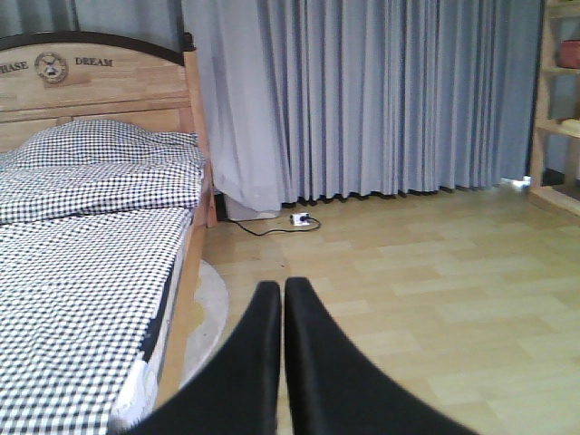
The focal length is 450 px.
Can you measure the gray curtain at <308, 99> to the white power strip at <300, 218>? ~0.680 m
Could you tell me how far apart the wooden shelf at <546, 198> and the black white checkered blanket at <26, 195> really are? ~2.750 m
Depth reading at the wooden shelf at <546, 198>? ~2.731 m
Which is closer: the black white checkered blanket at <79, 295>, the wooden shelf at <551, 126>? the black white checkered blanket
